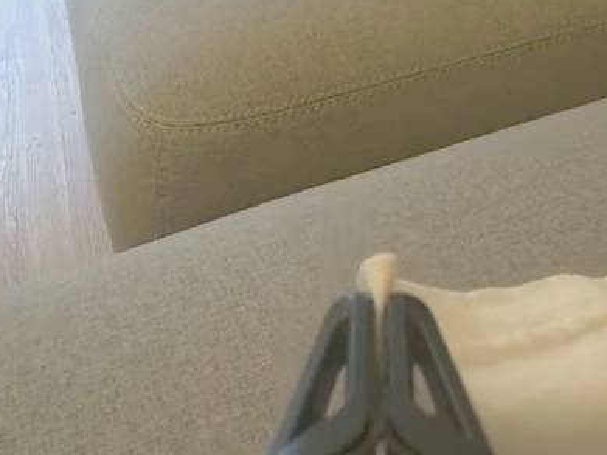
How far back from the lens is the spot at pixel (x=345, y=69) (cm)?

53.7 cm

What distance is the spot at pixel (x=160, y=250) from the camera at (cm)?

37.3 cm

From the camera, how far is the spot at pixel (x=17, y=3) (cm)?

158.6 cm

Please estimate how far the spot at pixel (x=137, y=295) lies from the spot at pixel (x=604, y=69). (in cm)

41.9 cm

